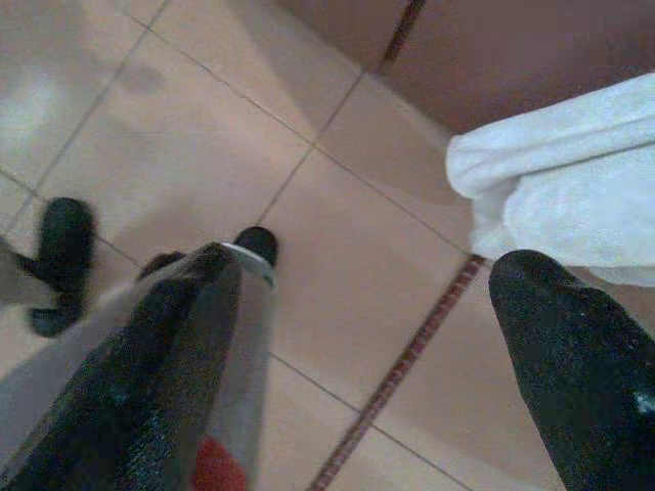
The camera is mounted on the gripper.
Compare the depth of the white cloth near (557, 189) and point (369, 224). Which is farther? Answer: Point (369, 224) sits farther back.
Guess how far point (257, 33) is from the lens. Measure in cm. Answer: About 59.2 cm.
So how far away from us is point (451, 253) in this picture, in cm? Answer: Close to 62.3 cm.
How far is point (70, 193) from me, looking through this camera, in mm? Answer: Approximately 601 mm.
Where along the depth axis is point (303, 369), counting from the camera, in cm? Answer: Its depth is about 62.6 cm.
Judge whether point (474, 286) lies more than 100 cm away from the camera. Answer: No
